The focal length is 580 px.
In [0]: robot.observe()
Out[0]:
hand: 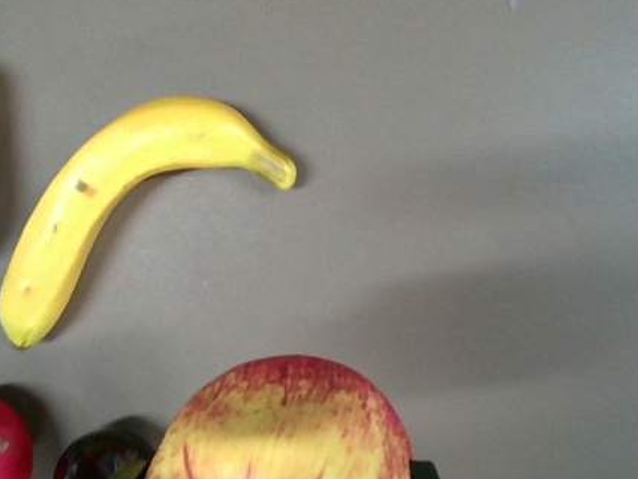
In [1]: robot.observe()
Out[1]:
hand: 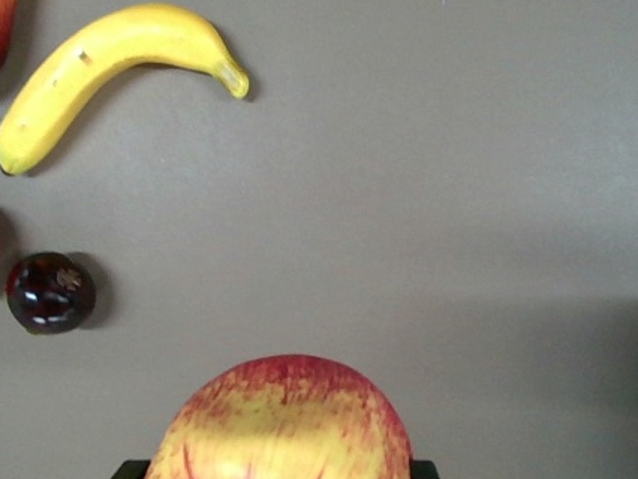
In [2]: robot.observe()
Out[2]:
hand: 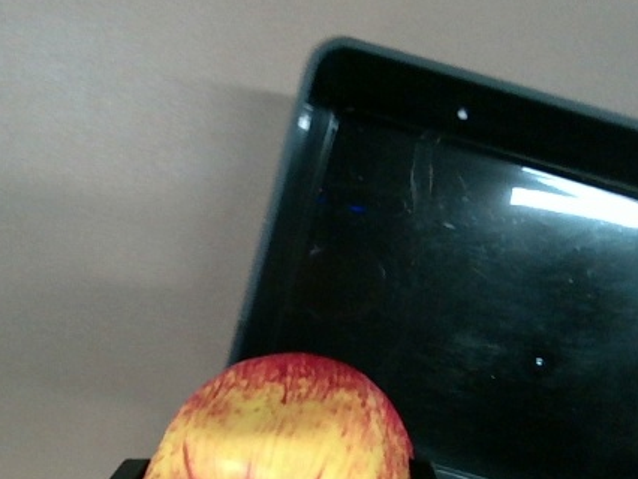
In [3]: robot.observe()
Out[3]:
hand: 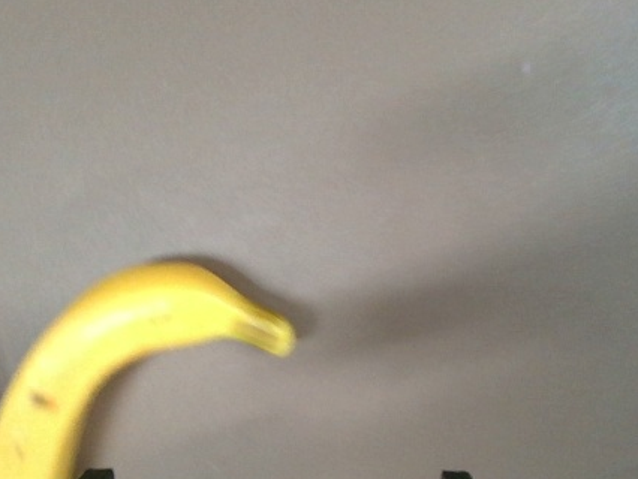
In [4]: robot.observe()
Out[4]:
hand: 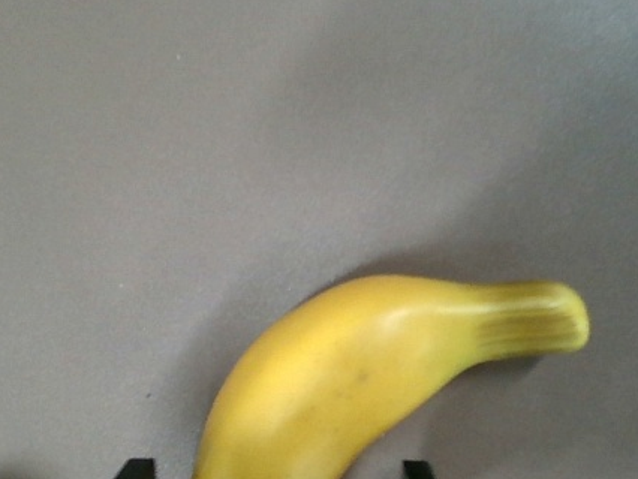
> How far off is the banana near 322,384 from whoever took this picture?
~130 millimetres.
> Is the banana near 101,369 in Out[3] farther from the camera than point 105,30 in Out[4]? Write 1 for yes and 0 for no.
1
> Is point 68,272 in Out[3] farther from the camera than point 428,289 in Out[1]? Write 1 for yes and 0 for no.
0
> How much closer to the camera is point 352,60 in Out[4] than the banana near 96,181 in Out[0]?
141 millimetres.
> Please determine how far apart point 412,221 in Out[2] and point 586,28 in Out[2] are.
~134 millimetres.
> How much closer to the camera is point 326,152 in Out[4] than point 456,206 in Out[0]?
170 millimetres.
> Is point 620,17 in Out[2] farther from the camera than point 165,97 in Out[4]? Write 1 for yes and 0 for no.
1
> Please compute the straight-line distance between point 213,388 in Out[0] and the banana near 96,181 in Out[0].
~194 millimetres.
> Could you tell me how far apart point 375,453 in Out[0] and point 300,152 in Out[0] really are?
~232 millimetres.
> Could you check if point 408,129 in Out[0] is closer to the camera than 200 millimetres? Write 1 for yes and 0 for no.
0
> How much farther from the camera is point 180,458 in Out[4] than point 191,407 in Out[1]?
36 millimetres.
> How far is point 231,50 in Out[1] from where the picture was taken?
~429 millimetres.
